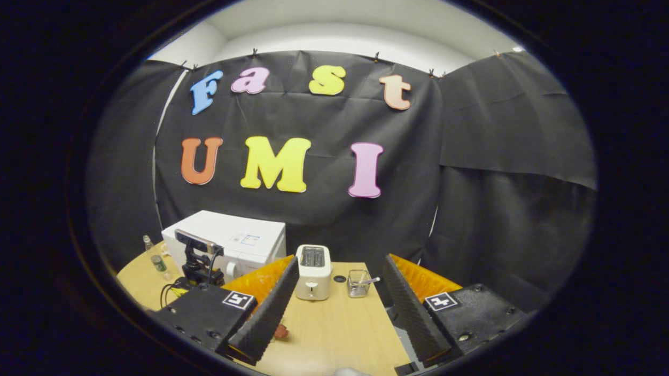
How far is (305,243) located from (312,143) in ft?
1.980

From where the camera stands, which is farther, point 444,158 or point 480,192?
point 444,158

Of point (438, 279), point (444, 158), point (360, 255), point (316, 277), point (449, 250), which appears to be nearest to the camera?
point (438, 279)

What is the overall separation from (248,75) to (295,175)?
797 millimetres

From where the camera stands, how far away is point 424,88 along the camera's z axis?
2.488 feet

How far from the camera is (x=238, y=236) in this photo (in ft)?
1.611

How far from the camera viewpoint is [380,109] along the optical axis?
79.9 centimetres

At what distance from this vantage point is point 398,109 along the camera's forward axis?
79.7cm

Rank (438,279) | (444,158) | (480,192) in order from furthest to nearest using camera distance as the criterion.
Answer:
1. (444,158)
2. (480,192)
3. (438,279)

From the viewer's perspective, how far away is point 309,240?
34.86 inches

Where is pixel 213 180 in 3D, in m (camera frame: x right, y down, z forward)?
(-0.683, -0.055, 0.791)

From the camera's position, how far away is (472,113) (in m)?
0.551

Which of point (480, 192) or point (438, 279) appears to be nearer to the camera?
point (438, 279)

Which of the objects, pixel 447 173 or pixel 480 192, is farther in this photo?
pixel 447 173

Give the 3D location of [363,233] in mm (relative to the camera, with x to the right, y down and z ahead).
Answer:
(158, 278, 891)

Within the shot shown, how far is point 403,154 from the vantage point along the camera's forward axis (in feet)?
2.734

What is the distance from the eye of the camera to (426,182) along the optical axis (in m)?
0.838

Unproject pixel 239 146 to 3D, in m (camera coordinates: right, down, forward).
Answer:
(-0.511, -0.256, 0.799)

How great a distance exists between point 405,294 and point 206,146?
109.5 centimetres

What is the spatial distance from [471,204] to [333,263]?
774 millimetres

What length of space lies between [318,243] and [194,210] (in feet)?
2.668

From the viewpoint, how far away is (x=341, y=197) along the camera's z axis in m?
0.855

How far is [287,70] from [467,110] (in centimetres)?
101.0
